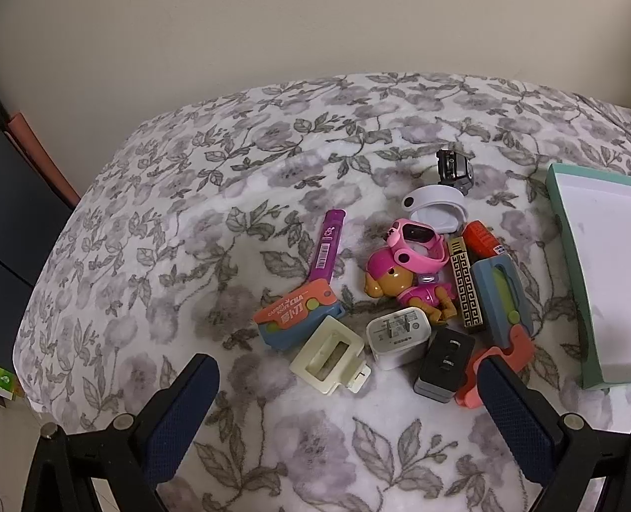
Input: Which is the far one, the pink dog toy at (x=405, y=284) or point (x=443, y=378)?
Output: the pink dog toy at (x=405, y=284)
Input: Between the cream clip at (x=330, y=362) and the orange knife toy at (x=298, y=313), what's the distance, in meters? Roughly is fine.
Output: roughly 0.05 m
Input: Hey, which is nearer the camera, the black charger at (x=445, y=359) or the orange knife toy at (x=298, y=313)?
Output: the black charger
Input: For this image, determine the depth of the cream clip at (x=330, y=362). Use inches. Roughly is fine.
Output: roughly 9 in
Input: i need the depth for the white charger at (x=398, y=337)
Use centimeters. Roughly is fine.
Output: roughly 19 cm
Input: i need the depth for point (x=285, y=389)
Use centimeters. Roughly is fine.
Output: roughly 23 cm
